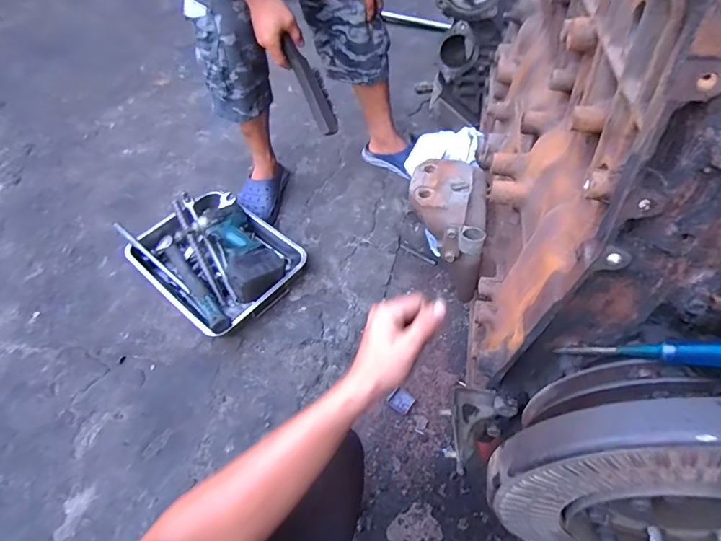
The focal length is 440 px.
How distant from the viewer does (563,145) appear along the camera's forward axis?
0.524m

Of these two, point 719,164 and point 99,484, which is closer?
point 719,164

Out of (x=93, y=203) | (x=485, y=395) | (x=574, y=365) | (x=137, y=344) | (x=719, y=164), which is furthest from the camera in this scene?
(x=93, y=203)

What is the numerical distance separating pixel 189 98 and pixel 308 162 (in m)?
0.608

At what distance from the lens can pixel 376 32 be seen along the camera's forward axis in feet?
3.260

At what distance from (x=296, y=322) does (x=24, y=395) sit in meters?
0.590

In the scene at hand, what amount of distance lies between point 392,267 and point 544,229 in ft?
2.024

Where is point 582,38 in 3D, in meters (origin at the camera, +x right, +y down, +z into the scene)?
(0.243, -0.254, 0.482)

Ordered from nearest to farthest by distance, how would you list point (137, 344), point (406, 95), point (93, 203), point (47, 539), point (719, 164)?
point (719, 164) → point (47, 539) → point (137, 344) → point (93, 203) → point (406, 95)

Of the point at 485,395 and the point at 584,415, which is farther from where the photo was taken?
the point at 485,395

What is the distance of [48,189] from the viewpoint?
1325 mm

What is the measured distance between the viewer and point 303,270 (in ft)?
3.548

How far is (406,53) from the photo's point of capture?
5.544 feet

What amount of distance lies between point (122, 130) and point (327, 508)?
140.5cm

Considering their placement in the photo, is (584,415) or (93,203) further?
(93,203)

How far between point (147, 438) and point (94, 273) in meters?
0.506

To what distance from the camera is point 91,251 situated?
3.786 ft

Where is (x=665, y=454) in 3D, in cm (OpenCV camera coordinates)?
(21.2, 12.8, 30.5)

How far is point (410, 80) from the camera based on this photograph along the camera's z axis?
1.673m

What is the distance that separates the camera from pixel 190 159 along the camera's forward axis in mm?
1374

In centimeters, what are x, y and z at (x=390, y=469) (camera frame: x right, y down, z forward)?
(5.6, 37.5, 82.7)

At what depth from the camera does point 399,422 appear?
0.878m

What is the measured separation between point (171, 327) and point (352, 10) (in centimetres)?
80.8
